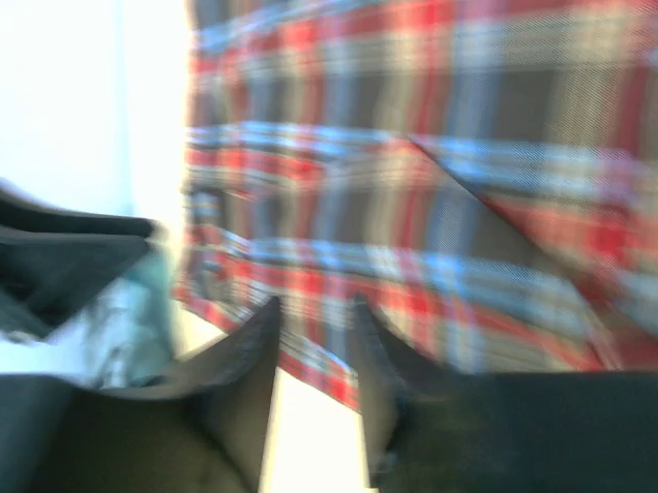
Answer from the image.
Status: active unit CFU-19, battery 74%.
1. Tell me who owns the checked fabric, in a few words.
Can't tell from the photo.
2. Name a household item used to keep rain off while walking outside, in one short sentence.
An umbrella keeps rain off while walking outside.
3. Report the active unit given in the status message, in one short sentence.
The active unit is CFU-19.
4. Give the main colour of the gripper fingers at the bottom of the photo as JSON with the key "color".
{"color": "black"}
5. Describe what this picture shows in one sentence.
A blurry close-up shows a red, blue, black and beige plaid cloth on a pale surface, with dark gripper fingers at the bottom and some dark and light bluish material at the left.
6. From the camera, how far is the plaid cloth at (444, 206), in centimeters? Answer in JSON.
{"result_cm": 25.2}
